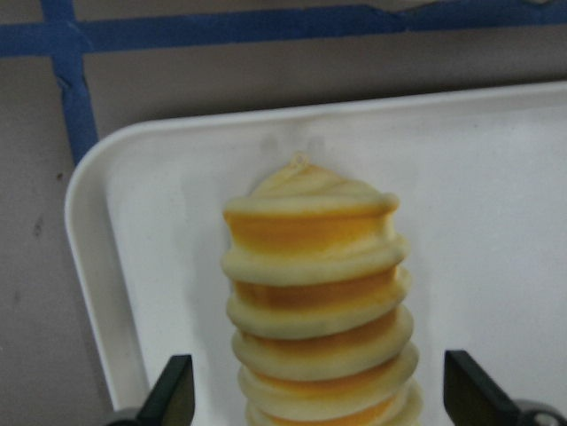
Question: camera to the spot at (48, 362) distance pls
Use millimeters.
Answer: 169

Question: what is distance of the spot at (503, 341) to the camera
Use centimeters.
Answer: 18.5

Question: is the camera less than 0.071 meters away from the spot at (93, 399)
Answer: No.

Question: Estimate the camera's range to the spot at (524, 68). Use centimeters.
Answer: 15.2

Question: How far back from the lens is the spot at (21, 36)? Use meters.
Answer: 0.134

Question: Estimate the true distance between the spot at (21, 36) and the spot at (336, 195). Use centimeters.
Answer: 11.4

